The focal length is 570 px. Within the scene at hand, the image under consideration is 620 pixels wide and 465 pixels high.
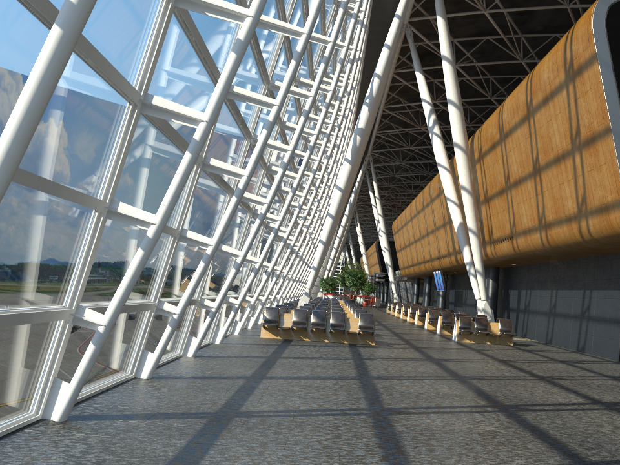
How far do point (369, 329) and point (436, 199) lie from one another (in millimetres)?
17042

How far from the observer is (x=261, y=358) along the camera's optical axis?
37.5 feet

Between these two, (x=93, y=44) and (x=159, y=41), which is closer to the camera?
(x=93, y=44)

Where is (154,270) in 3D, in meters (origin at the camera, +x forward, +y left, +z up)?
(8.04, 2.20, -0.55)

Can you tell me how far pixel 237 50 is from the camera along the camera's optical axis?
228 inches

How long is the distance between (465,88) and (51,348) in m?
43.8

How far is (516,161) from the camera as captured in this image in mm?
18455

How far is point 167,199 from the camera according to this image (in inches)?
224

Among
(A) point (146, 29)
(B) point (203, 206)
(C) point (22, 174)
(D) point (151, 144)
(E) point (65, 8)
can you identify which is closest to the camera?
(E) point (65, 8)

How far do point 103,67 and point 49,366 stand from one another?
9.60ft

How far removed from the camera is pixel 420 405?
295 inches

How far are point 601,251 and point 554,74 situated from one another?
509 centimetres

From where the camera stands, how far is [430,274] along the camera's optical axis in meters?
41.7

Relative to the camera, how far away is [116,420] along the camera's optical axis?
5705mm

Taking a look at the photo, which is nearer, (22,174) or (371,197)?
(22,174)

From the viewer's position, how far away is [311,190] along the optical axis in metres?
22.1

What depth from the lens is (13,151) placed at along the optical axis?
118 inches

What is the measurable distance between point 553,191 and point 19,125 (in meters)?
15.4

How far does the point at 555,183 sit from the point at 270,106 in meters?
10.2

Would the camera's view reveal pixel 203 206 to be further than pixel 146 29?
Yes

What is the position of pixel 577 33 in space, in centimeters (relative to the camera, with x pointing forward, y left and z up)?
(1350, -610, 449)

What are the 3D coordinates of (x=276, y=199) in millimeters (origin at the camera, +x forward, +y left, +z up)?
(17550, 1033, 999)

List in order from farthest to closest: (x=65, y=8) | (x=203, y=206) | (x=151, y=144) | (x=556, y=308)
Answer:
(x=556, y=308) > (x=203, y=206) > (x=151, y=144) > (x=65, y=8)
